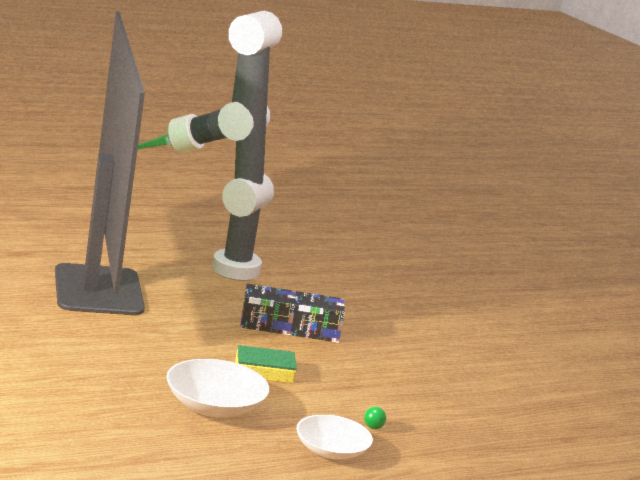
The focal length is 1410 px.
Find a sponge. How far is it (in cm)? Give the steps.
Position in the image: (268, 362)
Edge pixels: (235, 360), (296, 368)
Size in pixels = √((296 − 235)² + (368 − 360)²) = 62 px
Actual size ≈ 11.3 cm
Distance from the camera = focal length × actual size ÷ size in pixels = 1410 × 11.3 ÷ 62 = 257.0 cm
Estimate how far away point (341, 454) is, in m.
2.319
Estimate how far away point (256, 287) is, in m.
2.820
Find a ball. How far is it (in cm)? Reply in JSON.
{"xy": [375, 417], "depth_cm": 245.9}
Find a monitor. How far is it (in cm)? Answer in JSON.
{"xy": [110, 197], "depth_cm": 272.7}
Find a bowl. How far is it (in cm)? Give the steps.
Position in the image: (217, 387)
Edge pixels: (171, 388), (268, 388)
Size in pixels = 268 − 171 = 97 px
Actual size ≈ 16.8 cm
Distance from the camera = focal length × actual size ÷ size in pixels = 1410 × 16.8 ÷ 97 = 244.2 cm
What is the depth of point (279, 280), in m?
3.054
